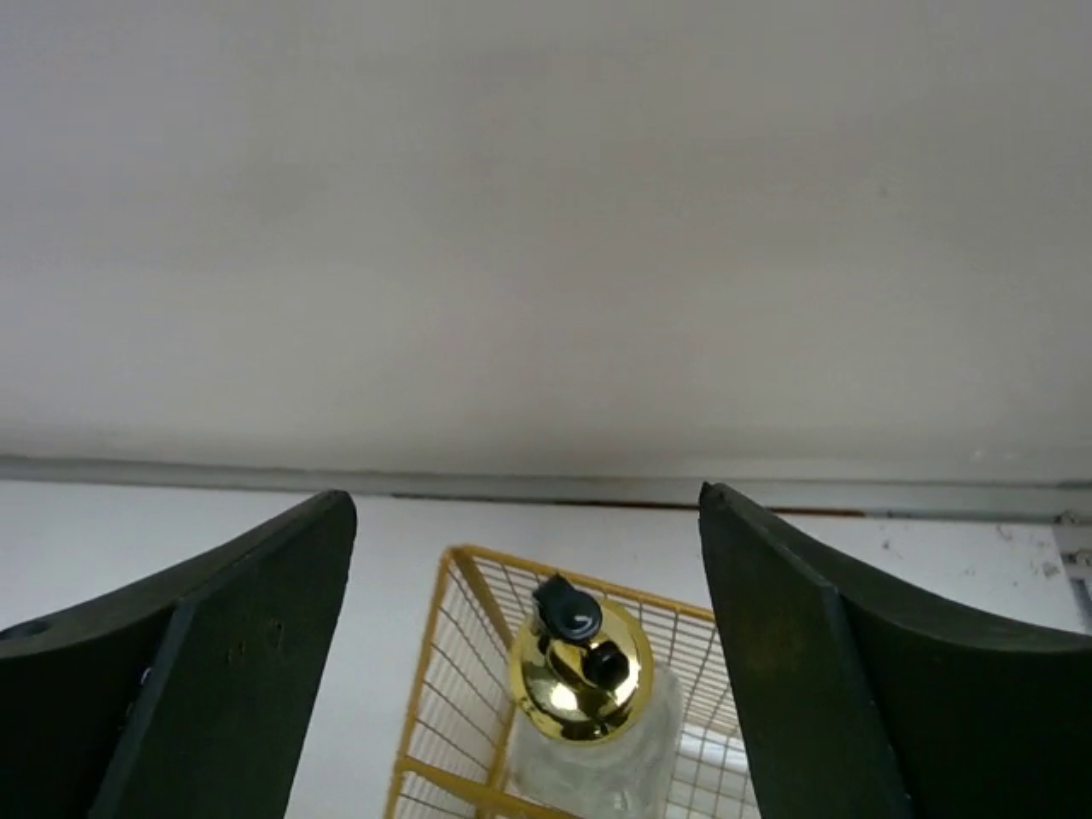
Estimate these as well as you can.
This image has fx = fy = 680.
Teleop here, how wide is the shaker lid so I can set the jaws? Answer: 0.036 m.
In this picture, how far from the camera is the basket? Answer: 0.266 m.
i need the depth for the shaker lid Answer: 0.152 m.
